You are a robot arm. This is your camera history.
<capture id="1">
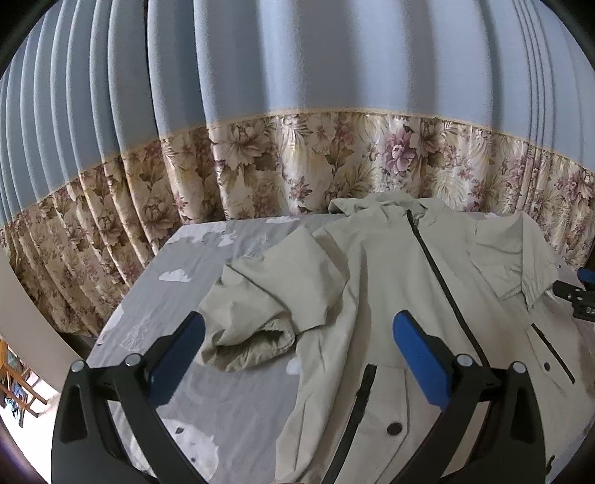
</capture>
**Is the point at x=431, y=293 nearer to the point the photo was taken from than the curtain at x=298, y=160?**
Yes

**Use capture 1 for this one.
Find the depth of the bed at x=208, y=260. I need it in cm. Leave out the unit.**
42.6

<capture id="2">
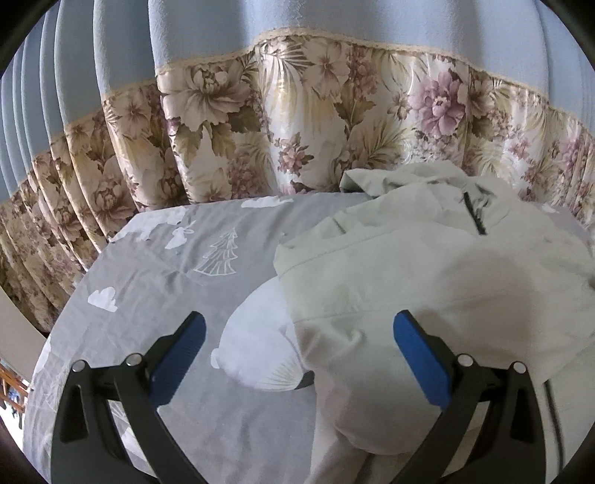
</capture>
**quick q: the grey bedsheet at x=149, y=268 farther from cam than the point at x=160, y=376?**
Yes

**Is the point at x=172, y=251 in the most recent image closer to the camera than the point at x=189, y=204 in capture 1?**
Yes

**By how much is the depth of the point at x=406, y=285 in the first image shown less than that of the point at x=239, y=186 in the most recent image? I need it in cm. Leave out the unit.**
11.8

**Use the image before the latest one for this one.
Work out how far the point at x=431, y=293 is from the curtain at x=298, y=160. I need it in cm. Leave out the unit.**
37.3

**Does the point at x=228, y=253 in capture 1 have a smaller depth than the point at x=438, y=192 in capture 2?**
No

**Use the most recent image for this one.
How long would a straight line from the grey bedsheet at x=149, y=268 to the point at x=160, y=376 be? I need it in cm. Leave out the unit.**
22.8

